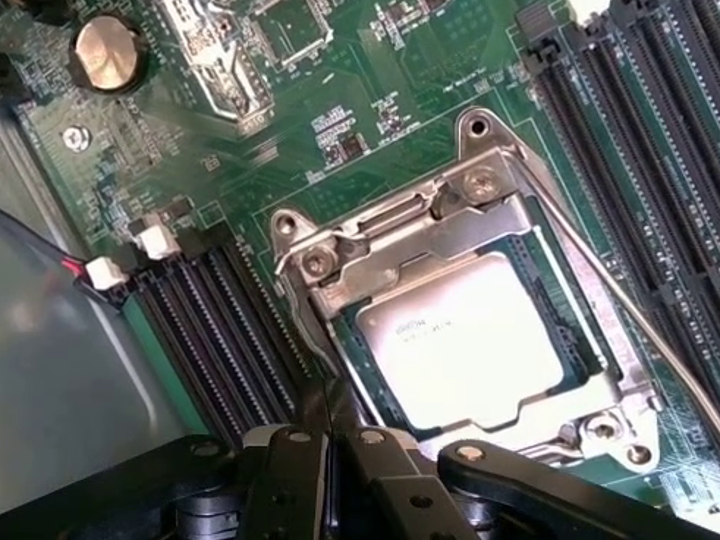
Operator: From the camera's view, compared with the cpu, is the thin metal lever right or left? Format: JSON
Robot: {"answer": "right"}
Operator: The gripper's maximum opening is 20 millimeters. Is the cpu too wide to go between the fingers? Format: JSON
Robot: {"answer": true}
